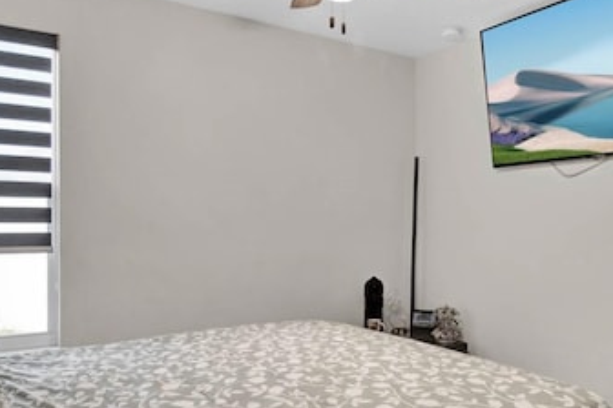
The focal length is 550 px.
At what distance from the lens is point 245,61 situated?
3214 millimetres

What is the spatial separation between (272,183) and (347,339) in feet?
4.47

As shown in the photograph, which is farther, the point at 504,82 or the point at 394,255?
the point at 394,255

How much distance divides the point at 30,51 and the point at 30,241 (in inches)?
34.5

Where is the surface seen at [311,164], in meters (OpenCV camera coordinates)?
(0.04, -0.23, 3.40)

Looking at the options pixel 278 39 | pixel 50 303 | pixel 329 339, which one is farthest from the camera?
pixel 278 39

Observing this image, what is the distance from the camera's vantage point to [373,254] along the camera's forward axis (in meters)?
3.60

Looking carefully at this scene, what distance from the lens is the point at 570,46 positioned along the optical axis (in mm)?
2588

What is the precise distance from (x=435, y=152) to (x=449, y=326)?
3.78ft

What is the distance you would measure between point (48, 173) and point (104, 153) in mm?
266

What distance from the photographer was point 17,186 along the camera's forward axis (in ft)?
8.86

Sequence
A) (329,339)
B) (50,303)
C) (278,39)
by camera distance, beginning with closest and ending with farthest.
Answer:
(329,339) → (50,303) → (278,39)

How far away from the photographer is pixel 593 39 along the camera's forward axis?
2.48 m

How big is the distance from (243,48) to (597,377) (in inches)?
102

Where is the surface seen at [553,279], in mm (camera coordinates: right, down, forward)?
(1334, 407, 2796)

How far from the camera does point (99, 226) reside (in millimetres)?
2812

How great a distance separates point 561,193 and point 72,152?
2.45 metres

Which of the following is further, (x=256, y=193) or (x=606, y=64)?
(x=256, y=193)

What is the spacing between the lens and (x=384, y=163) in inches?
144

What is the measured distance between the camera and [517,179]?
3.03m

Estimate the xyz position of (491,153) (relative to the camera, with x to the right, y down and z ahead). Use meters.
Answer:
(1.10, -0.29, 3.16)

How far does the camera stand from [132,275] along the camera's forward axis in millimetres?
2870

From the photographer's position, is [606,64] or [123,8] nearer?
[606,64]
